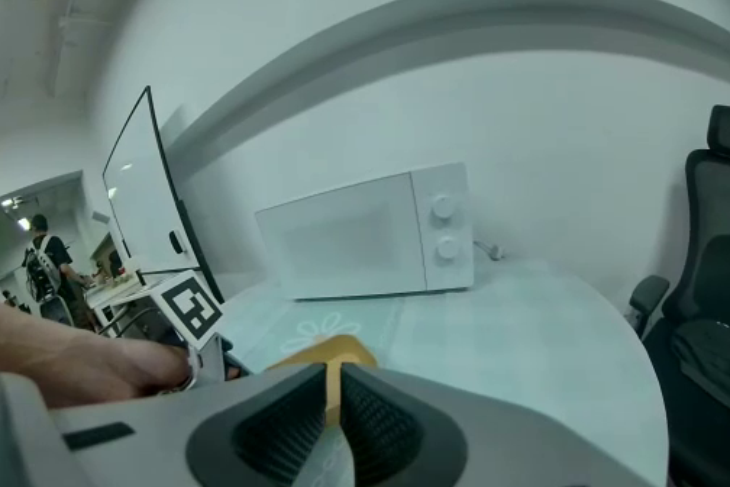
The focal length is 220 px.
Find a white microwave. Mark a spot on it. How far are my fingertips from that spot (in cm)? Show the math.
Where the fingertips would meet: pixel (322, 363), depth ≈ 10.7 cm
White microwave: pixel (399, 232), depth ≈ 40.6 cm
Forward = object depth - fingertip depth = 40.6 - 10.7 = 29.9 cm
Right of the fingertips ≈ 12.8 cm
Down from the fingertips ≈ -10.6 cm
Straight-line distance = sqrt(forward^2 + right^2 + down^2) = sqrt(29.9^2 + 12.8^2 + (-10.6)^2) = 34.2 cm
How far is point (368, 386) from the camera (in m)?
0.081
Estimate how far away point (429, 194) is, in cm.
36.0
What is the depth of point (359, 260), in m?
0.457
